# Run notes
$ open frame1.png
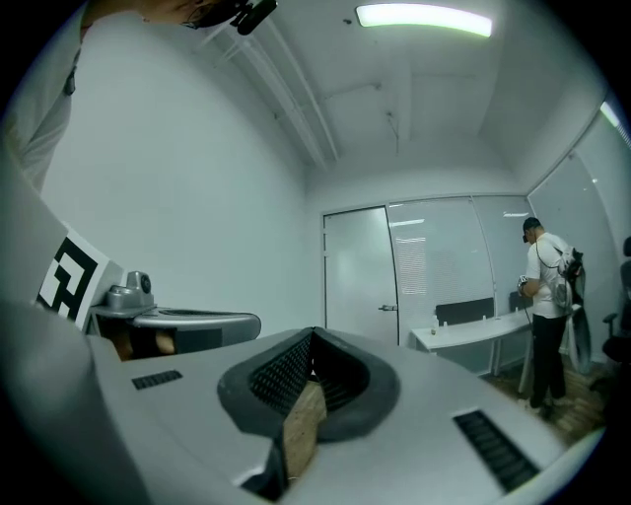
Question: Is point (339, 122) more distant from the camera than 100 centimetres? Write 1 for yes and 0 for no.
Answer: 1

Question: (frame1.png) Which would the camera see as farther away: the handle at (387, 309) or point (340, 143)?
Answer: point (340, 143)

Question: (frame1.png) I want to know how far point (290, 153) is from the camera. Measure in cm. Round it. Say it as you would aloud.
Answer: one hundred ninety-three centimetres

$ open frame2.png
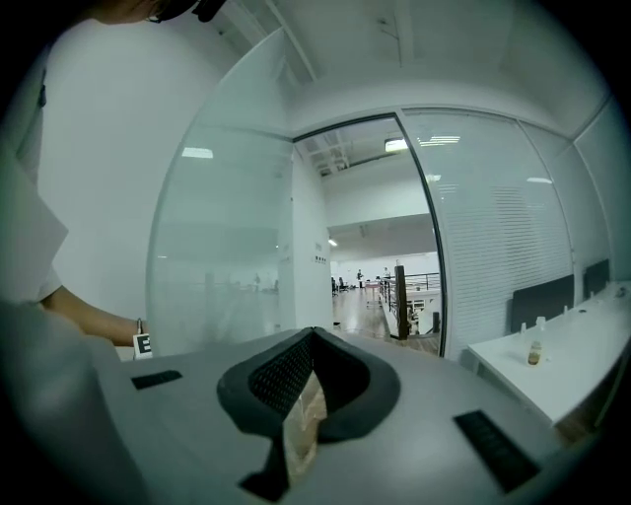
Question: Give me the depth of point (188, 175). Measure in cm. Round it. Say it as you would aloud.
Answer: fifty-eight centimetres

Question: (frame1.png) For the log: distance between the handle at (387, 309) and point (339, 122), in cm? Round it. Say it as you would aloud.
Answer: two hundred sixty-four centimetres

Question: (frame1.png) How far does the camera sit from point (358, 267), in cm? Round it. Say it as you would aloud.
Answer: one hundred eighty centimetres

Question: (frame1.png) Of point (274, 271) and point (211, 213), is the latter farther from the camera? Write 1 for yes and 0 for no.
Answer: 0

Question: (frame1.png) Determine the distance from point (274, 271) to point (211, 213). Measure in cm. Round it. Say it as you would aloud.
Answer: seventy-six centimetres

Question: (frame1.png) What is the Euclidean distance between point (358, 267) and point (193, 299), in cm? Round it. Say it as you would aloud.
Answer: one hundred sixty-six centimetres

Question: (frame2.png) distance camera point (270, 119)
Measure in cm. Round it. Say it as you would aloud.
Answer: one hundred twenty-one centimetres

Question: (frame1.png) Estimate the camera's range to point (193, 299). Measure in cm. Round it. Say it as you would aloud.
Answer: sixty-eight centimetres

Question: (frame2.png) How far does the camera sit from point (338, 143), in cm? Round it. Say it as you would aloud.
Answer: two hundred two centimetres

